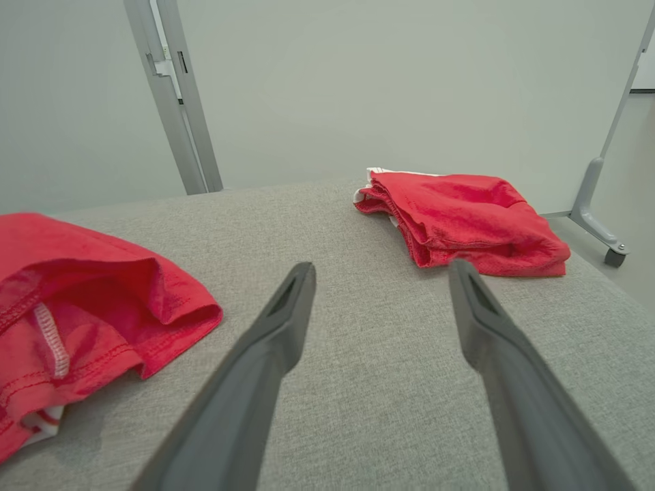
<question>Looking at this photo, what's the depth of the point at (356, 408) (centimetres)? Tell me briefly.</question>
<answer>Along the camera's viewing axis, the point at (356, 408) is 19.2 centimetres out.</answer>
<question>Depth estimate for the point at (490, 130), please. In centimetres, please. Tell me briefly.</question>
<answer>Along the camera's viewing axis, the point at (490, 130) is 73.0 centimetres out.</answer>
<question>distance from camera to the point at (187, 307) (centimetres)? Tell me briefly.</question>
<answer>The point at (187, 307) lies at roughly 23.7 centimetres from the camera.</answer>
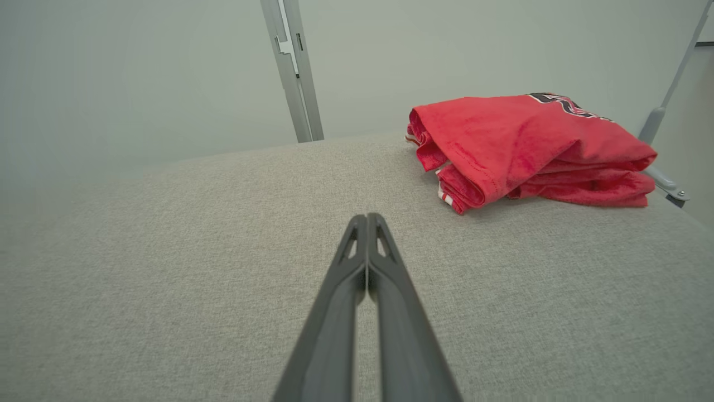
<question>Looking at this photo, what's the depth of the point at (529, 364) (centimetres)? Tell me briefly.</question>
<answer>Along the camera's viewing axis, the point at (529, 364) is 16.1 centimetres out.</answer>
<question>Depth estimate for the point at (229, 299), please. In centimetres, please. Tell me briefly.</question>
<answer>Along the camera's viewing axis, the point at (229, 299) is 21.3 centimetres out.</answer>
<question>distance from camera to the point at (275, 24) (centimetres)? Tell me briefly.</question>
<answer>The point at (275, 24) lies at roughly 60.9 centimetres from the camera.</answer>
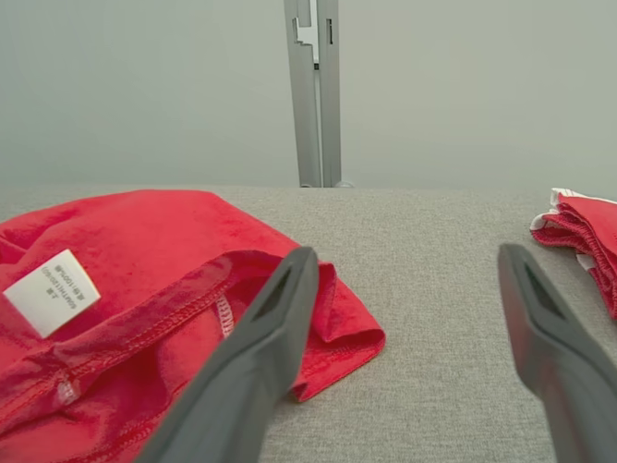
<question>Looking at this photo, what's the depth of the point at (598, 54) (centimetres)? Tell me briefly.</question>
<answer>Along the camera's viewing axis, the point at (598, 54) is 61.0 centimetres out.</answer>
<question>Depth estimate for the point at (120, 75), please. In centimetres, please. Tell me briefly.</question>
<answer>Along the camera's viewing axis, the point at (120, 75) is 76.2 centimetres out.</answer>
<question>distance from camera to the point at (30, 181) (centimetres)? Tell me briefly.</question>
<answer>The point at (30, 181) lies at roughly 88.5 centimetres from the camera.</answer>
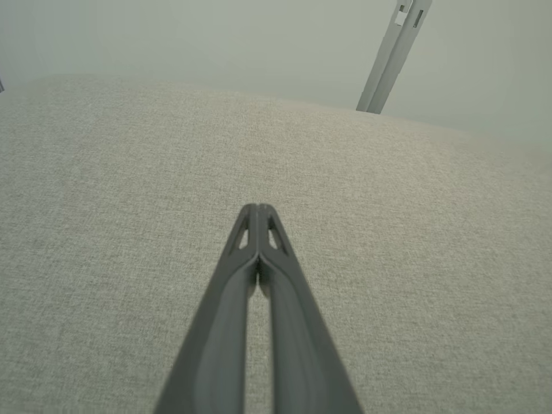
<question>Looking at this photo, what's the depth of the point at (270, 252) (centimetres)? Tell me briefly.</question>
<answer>Along the camera's viewing axis, the point at (270, 252) is 7.9 centimetres out.</answer>
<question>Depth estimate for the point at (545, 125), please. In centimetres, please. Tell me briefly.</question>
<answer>Along the camera's viewing axis, the point at (545, 125) is 79.6 centimetres out.</answer>
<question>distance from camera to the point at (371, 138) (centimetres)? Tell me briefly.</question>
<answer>The point at (371, 138) lies at roughly 35.6 centimetres from the camera.</answer>
